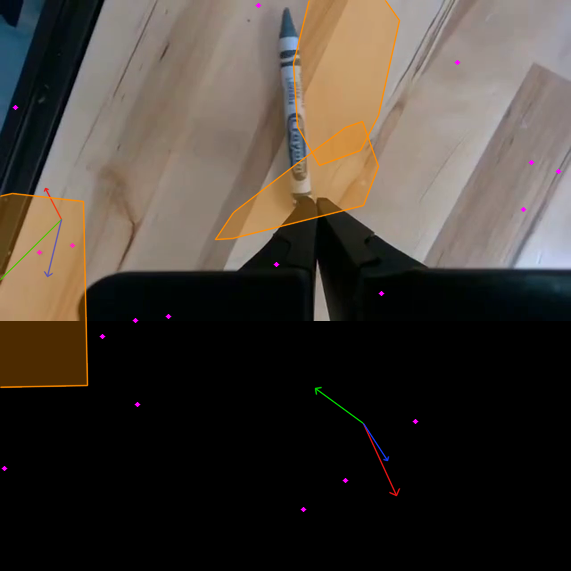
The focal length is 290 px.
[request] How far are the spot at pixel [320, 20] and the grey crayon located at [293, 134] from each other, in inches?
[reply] 2.0 in.
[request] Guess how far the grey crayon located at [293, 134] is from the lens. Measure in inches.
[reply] 4.9 in.
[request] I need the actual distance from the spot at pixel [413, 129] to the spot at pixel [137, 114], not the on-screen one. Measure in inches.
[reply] 4.9 in.
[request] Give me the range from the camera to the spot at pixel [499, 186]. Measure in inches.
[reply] 5.4 in.
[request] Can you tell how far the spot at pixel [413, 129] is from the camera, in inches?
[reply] 5.2 in.
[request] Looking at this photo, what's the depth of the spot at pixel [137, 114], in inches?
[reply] 5.1 in.
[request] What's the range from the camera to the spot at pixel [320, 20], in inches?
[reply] 4.9 in.
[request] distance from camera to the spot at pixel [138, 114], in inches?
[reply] 5.1 in.
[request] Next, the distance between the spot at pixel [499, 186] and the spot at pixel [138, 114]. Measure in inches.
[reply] 6.7 in.
